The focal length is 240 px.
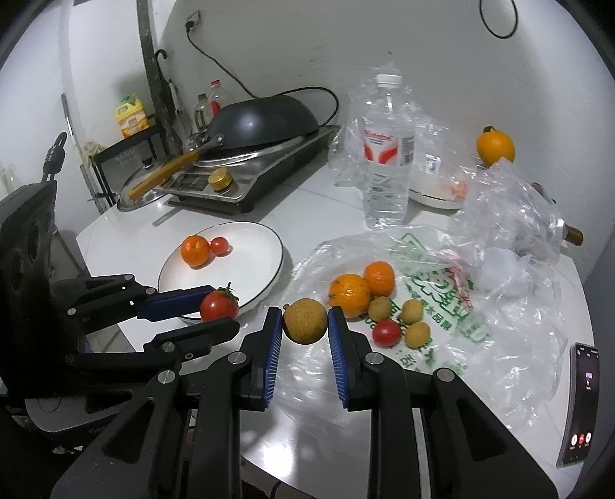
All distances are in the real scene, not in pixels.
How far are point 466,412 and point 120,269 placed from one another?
0.522m

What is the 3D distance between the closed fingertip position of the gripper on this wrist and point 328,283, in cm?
13.6

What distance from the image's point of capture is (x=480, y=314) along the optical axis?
0.204 meters

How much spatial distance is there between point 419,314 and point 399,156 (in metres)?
0.190

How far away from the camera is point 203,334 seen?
12.2 centimetres

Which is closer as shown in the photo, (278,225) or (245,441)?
(245,441)

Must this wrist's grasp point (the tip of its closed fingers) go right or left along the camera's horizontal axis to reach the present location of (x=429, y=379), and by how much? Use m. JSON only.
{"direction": "right", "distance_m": 0.044}

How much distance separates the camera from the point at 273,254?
1.009ft

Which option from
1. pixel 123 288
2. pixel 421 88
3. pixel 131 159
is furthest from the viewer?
pixel 131 159

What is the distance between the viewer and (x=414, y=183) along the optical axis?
1.194ft

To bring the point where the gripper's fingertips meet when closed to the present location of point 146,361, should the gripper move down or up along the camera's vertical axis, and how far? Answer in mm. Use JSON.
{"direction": "down", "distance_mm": 18}

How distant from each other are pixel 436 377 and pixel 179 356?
118mm

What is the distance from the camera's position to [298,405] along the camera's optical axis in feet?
0.589

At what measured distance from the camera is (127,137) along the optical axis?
2.522ft

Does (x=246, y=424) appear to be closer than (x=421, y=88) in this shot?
Yes

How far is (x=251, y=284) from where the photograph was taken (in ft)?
0.955

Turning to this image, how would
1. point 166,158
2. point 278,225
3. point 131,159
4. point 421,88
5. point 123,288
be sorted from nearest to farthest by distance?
point 123,288
point 278,225
point 421,88
point 166,158
point 131,159

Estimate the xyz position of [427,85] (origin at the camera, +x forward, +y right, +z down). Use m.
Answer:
(0.422, 0.305, -0.410)

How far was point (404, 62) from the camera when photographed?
1.350 ft

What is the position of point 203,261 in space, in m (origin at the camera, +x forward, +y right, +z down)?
(0.318, -0.145, 0.015)

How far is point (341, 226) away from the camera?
1.231 feet

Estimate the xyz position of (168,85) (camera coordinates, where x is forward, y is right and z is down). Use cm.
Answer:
(78.6, -64.7, -79.3)

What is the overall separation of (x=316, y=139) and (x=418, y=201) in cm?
28.2

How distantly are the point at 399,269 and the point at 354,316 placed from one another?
0.090 metres

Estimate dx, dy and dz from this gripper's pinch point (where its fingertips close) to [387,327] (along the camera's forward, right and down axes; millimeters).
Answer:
(76, 78, 36)

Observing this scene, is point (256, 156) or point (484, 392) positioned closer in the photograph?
point (484, 392)

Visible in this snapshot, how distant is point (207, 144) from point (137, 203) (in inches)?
13.59
